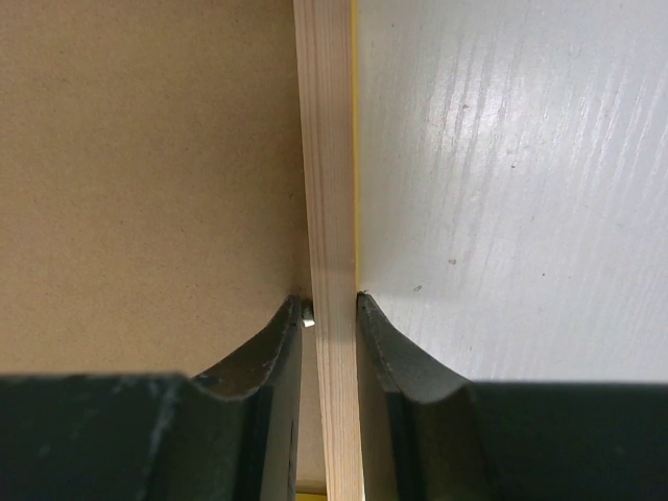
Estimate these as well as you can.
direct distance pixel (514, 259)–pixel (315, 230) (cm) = 7.1
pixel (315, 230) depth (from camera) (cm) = 13.7
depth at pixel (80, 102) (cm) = 13.3
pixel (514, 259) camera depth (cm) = 14.3
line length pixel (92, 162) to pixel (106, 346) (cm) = 8.3
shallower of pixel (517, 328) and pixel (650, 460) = pixel (650, 460)
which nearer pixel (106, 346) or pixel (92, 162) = pixel (92, 162)
